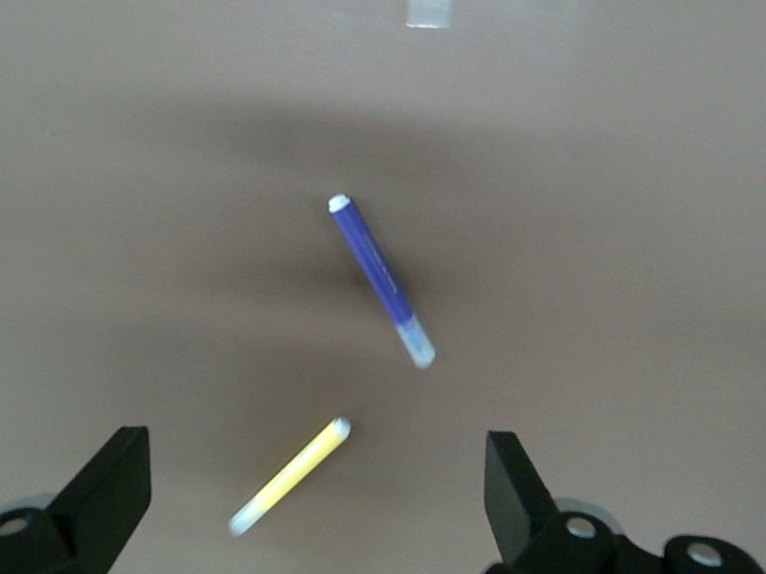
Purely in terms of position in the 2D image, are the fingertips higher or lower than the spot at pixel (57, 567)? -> higher
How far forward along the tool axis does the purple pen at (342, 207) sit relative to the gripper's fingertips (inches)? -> around 8.2 in
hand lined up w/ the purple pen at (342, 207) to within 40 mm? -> no
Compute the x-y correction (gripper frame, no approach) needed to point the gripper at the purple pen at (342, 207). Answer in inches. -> 0.1 in to the right, 2.3 in up
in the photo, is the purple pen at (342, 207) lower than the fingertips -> no
